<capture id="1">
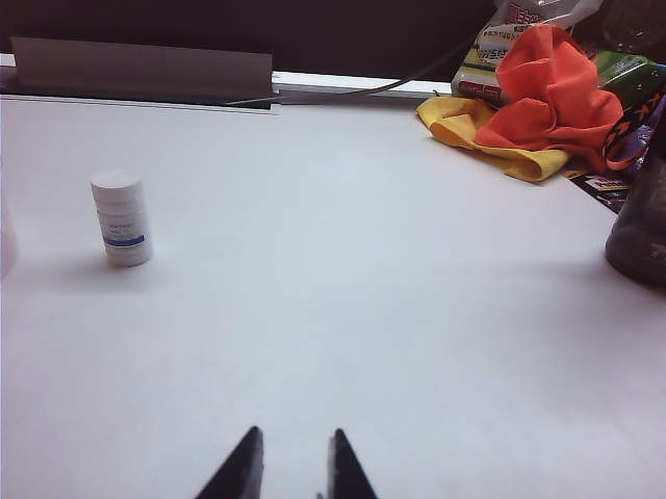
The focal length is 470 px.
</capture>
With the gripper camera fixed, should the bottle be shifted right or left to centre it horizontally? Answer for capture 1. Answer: Right.
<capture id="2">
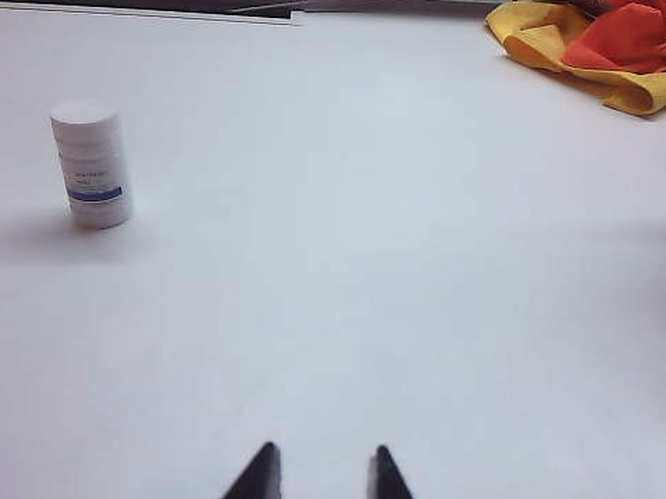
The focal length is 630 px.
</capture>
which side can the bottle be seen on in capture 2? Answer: Left.
